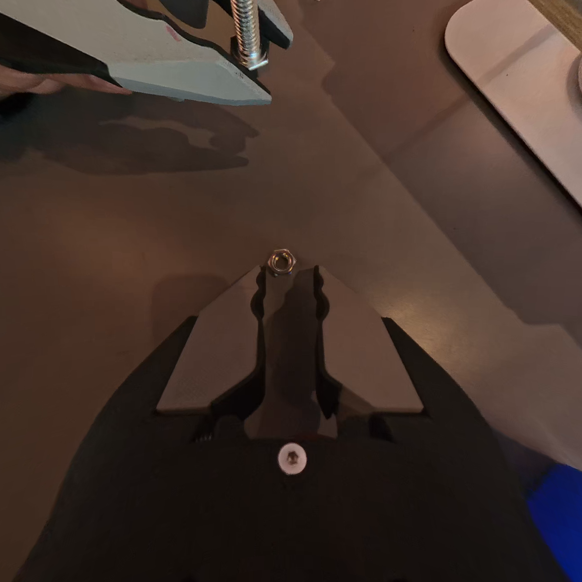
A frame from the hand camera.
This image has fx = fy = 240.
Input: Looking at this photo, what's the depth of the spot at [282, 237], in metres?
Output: 0.163 m
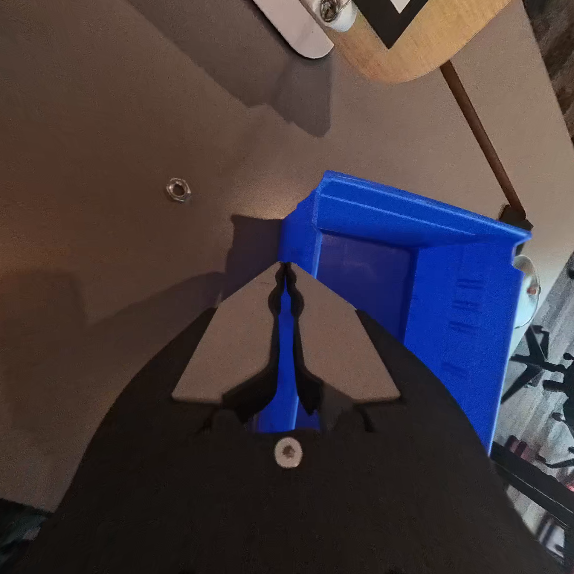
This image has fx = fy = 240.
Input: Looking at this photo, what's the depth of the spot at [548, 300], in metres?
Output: 1.791 m
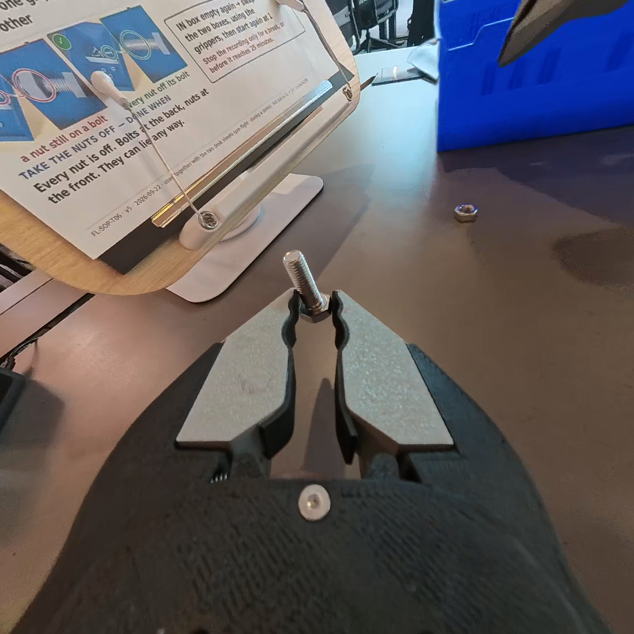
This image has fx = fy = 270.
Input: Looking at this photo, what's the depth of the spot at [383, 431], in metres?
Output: 0.066 m
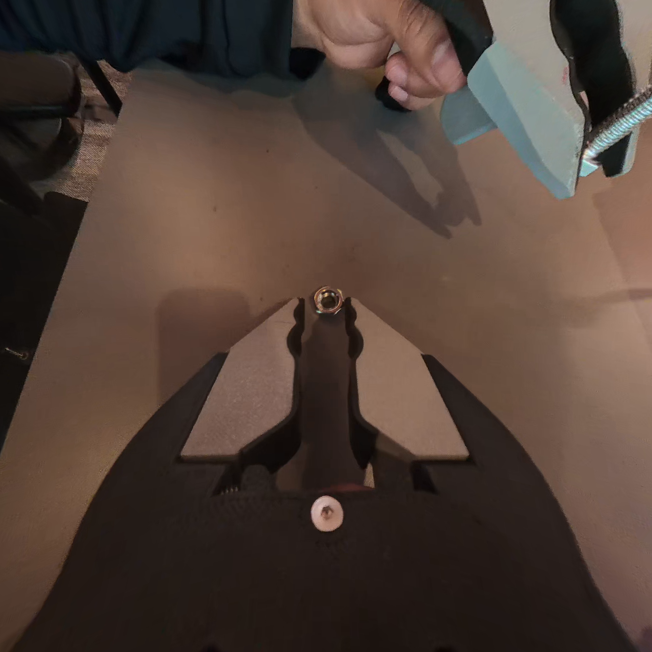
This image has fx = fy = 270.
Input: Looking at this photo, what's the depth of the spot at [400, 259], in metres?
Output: 0.171 m
